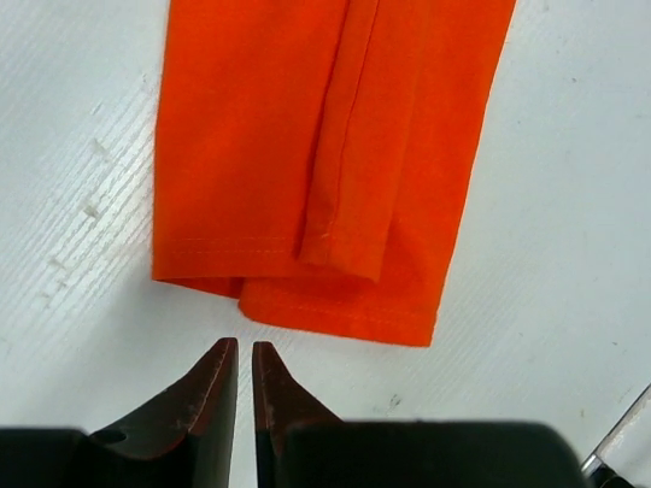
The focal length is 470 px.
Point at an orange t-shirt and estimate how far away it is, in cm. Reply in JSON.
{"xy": [320, 121], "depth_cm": 22.0}
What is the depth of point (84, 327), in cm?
23.1
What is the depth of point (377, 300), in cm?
24.4
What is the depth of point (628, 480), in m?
0.307
